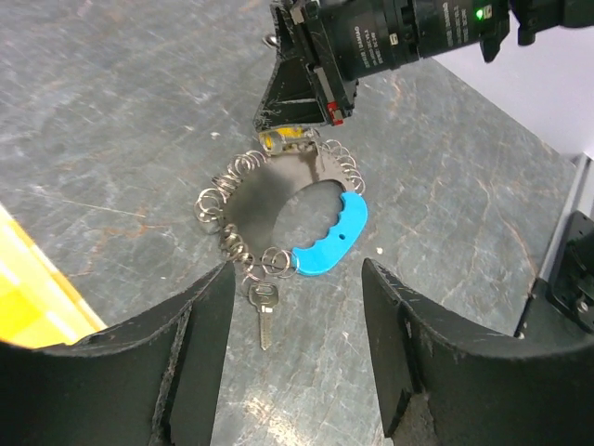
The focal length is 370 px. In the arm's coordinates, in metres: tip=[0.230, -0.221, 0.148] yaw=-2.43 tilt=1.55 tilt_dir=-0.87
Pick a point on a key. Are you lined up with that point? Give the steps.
Key: pixel (263, 295)
Spot straight below the gripper: (241, 368)
Offset right in the image ~ 0.011 m
Offset up in the image ~ 0.056 m
Image right, in the arm's axes = (cos(yaw), sin(yaw)) = (cos(-2.43), sin(-2.43)) = (-0.757, -0.653)
Image up, in the arm's axes = (-sin(yaw), cos(yaw)) = (0.653, -0.757)
Move = offset right * image right + offset up * image up = 0.011 * (-0.757, -0.653) + 0.056 * (0.653, -0.757) = (0.028, -0.050) m
Target = tip + move = (0.230, -0.221) + (0.028, -0.050) = (0.258, -0.271) m
Length of the move = sqrt(0.028**2 + (-0.050)**2) = 0.057 m
Lined up (within 0.02 m)? 0.057 >= 0.02, so no
